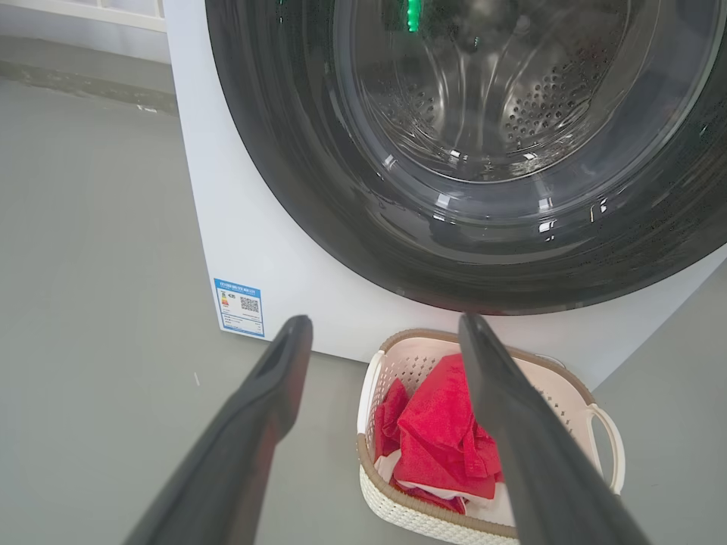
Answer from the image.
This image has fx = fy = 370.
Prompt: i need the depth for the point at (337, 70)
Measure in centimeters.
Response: 32.7 centimeters

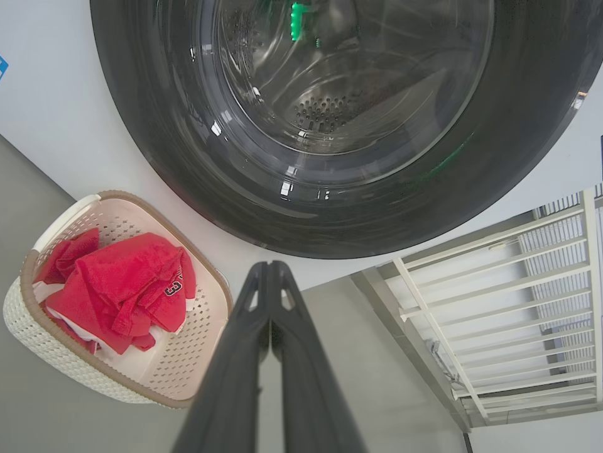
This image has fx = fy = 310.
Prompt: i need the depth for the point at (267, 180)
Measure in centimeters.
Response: 39.9 centimeters

